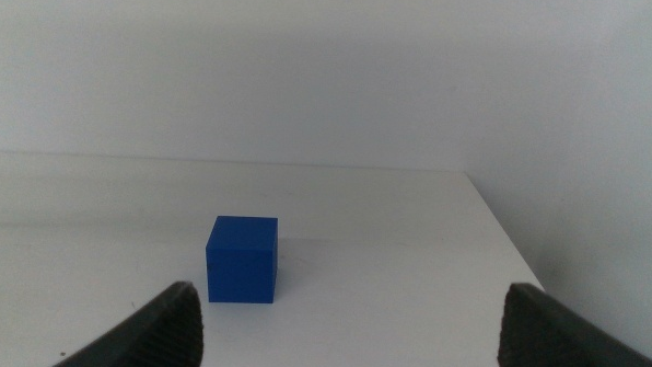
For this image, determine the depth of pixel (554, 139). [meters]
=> About 0.658 meters.
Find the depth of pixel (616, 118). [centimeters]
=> About 56.3 centimeters.
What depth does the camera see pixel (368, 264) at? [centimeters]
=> About 45.3 centimeters.
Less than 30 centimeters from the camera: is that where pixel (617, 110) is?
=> Nope.
